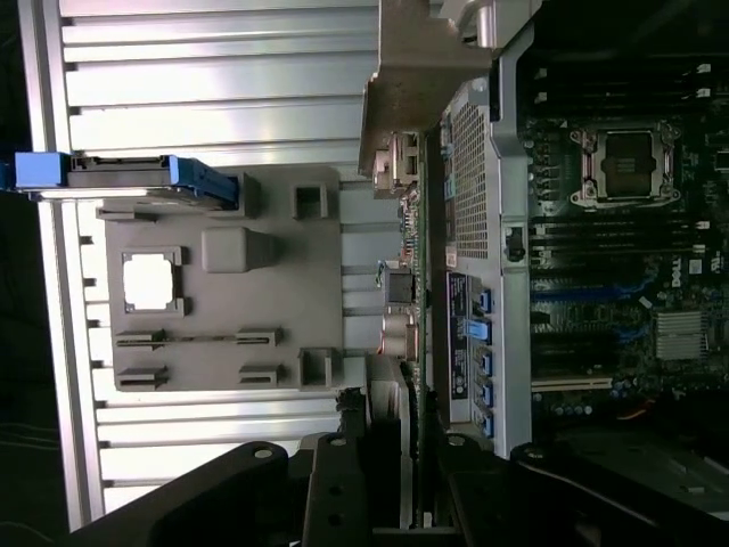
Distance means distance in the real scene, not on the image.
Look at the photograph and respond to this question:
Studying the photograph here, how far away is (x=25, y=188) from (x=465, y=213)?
286 mm

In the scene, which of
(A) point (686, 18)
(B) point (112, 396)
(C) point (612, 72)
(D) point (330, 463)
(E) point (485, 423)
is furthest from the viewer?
(B) point (112, 396)

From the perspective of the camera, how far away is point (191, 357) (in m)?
0.422

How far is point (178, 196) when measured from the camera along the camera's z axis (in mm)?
288

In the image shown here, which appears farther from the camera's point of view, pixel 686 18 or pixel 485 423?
pixel 686 18

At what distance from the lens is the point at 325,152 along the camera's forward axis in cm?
41.7

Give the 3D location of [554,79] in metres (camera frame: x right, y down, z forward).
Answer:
(0.168, -0.176, 0.392)

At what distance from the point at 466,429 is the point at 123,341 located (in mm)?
317

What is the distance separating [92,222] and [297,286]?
0.669ft

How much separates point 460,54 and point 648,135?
394mm

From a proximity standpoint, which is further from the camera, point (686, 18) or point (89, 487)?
point (89, 487)

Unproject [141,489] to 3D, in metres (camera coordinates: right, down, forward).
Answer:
(-0.220, 0.209, 0.442)

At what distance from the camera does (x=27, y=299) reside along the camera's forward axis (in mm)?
1275

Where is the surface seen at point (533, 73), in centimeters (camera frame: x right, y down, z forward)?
(14.8, -17.9, 38.7)

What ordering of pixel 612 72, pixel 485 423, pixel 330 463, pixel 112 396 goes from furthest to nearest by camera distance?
pixel 112 396, pixel 612 72, pixel 485 423, pixel 330 463

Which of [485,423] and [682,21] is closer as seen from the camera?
[485,423]

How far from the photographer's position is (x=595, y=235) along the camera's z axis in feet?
1.331

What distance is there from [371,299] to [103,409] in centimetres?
28.6

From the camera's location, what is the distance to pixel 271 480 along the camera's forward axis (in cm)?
9.7

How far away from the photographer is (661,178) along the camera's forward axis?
0.400 m

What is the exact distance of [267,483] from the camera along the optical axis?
0.096 m

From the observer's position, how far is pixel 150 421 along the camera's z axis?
1.433ft

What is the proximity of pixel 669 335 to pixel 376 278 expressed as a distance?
27.6 centimetres
